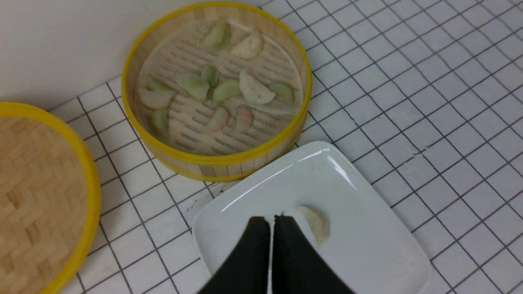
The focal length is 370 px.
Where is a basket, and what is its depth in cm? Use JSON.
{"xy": [218, 156], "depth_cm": 45.9}
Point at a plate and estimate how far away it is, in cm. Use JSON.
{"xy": [371, 251], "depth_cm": 47.4}
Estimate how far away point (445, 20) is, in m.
0.652
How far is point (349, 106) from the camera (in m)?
0.575
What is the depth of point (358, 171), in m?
0.503
